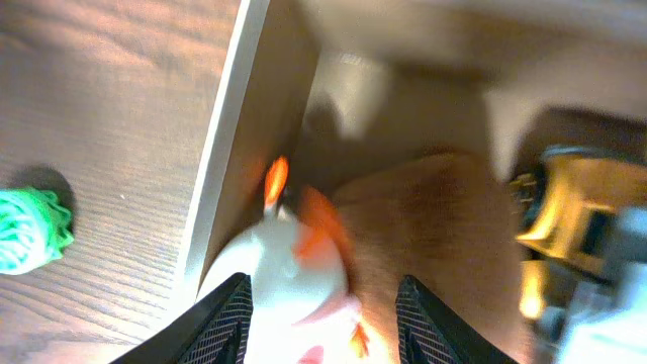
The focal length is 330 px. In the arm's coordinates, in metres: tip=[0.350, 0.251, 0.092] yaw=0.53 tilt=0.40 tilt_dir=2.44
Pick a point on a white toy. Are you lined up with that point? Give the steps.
White toy: at (293, 273)
Spot straight below the gripper: (326, 283)
Error right in the image ≈ -0.011 m
Error up in the image ≈ 0.004 m
Image right, in the arm's axes = (cos(yaw), sin(yaw)) = (cos(0.53), sin(0.53)) = (0.863, 0.506)
Image up, in the arm's axes = (-sin(yaw), cos(yaw)) = (-0.506, 0.863)
Move = error right * image right + error up * image up = -0.011 * (0.863, 0.506) + 0.004 * (-0.506, 0.863) = (-0.012, -0.002) m
New position = tip + move = (0.350, 0.251) + (-0.012, -0.002) = (0.338, 0.249) m
Distance to move = sqrt((-0.012)^2 + (-0.002)^2) = 0.012 m
Lined up (within 0.02 m)? 0.012 < 0.02, so yes
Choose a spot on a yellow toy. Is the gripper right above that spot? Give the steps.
Yellow toy: at (566, 218)
Spot straight below the gripper: (326, 283)
Error right in the image ≈ 0.093 m
Error up in the image ≈ 0.018 m
Image right, in the arm's axes = (cos(yaw), sin(yaw)) = (cos(0.53), sin(0.53)) = (0.863, 0.506)
Image up, in the arm's axes = (-sin(yaw), cos(yaw)) = (-0.506, 0.863)
Move = error right * image right + error up * image up = 0.093 * (0.863, 0.506) + 0.018 * (-0.506, 0.863) = (0.071, 0.063) m
New position = tip + move = (0.350, 0.251) + (0.071, 0.063) = (0.421, 0.314) m
Distance to move = sqrt(0.071^2 + 0.063^2) = 0.095 m
Lined up (within 0.02 m)? 0.095 >= 0.02, so no
